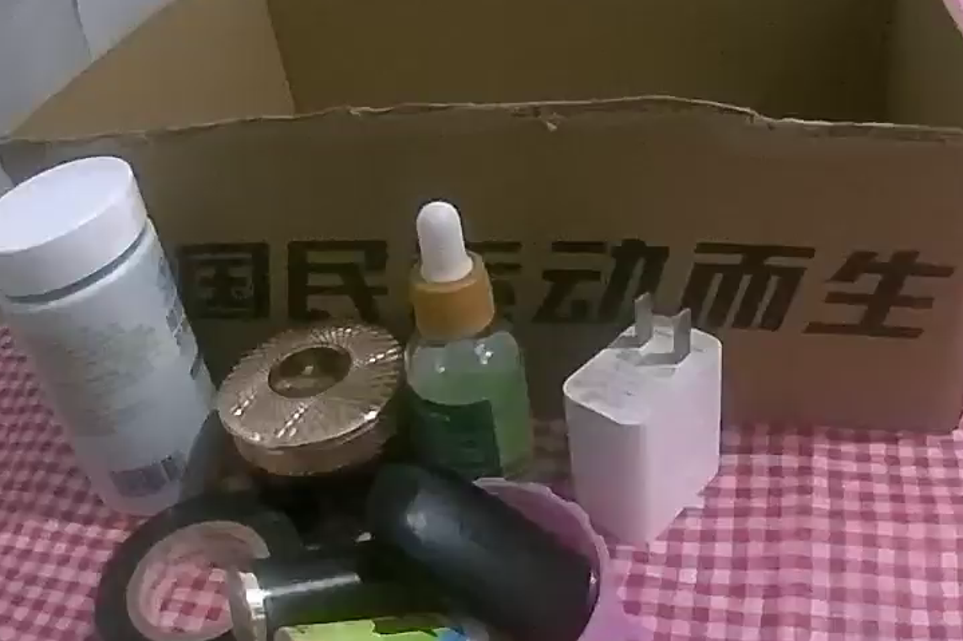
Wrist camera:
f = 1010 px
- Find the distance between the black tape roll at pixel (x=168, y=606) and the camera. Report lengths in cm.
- 25.9 cm
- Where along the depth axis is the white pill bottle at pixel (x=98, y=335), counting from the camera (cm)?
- 25.4 cm
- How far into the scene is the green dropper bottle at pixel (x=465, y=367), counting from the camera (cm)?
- 25.8 cm
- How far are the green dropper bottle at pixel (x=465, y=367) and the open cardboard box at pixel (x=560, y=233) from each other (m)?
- 0.045 m
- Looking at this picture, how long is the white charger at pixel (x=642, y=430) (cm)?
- 6.7 cm
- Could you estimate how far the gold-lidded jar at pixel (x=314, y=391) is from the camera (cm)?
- 27.3 cm
